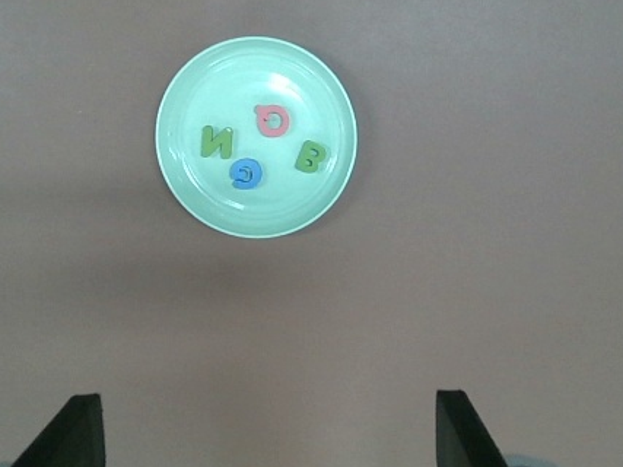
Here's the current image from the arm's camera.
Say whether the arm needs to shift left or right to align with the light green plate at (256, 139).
Left

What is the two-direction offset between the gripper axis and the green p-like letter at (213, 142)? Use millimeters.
80 millimeters to the left, then 66 millimeters up

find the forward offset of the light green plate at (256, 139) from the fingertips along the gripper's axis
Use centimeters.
42.3 centimeters

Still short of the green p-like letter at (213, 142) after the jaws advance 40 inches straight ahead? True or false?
False

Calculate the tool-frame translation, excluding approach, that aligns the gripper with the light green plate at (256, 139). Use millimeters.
37 millimeters to the left, then 69 millimeters up

